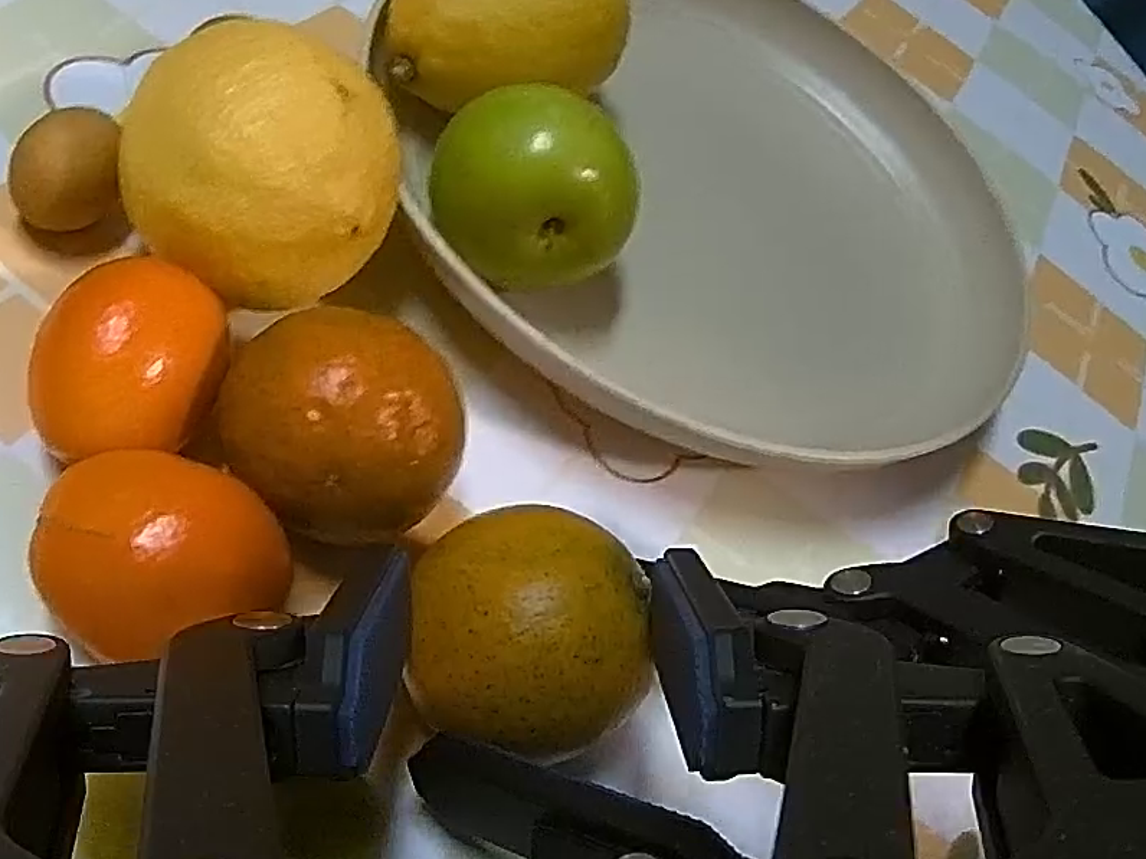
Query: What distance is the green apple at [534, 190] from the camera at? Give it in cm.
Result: About 22.3 cm.
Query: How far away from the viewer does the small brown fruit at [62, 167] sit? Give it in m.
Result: 0.208 m, roughly.
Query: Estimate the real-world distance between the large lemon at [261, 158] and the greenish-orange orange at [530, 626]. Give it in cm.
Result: About 9.5 cm, straight-line.
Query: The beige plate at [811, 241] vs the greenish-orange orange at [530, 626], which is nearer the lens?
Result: The greenish-orange orange sits closer.
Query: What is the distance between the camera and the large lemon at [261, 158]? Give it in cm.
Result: It's about 18.8 cm away.
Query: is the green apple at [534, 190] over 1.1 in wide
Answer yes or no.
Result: yes
